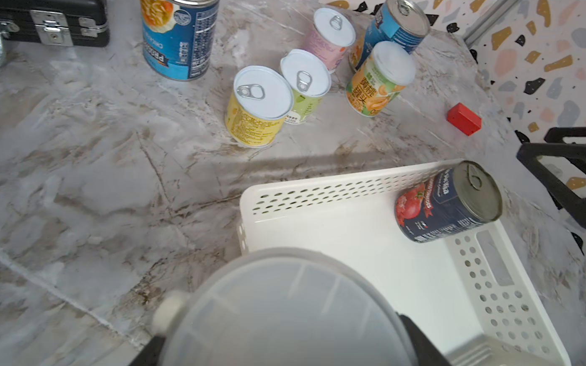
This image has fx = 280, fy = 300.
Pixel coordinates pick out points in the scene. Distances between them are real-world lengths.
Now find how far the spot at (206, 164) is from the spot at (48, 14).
Approx. 210 millimetres.
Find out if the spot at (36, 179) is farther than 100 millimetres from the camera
Yes.
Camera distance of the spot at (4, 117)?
Approx. 271 millimetres.
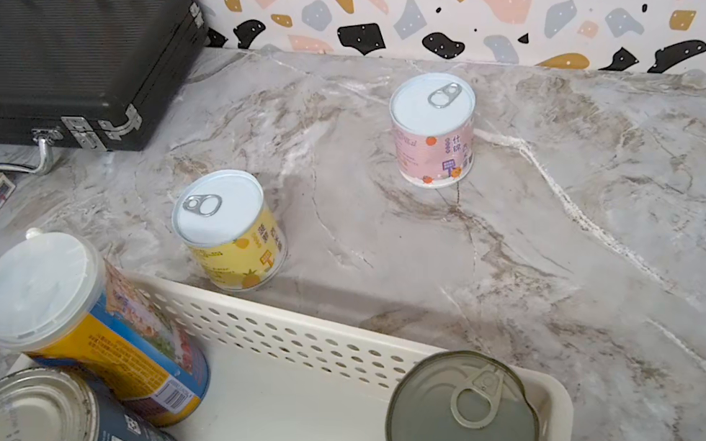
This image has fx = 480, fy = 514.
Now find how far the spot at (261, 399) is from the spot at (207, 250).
Approx. 115 millimetres.
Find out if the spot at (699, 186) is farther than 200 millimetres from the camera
Yes.
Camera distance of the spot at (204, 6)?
Approx. 665 millimetres.
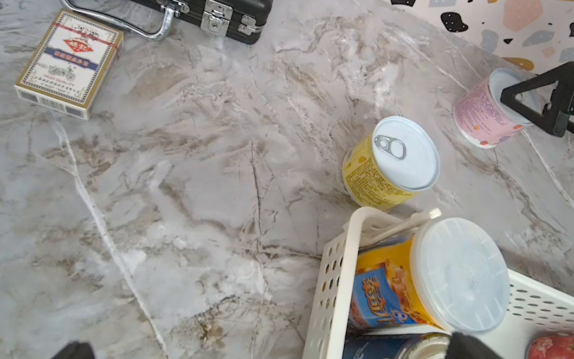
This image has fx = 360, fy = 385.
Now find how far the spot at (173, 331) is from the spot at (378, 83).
Approx. 349 millimetres.
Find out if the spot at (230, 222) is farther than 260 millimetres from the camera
Yes.
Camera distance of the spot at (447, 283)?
Approx. 218 millimetres.
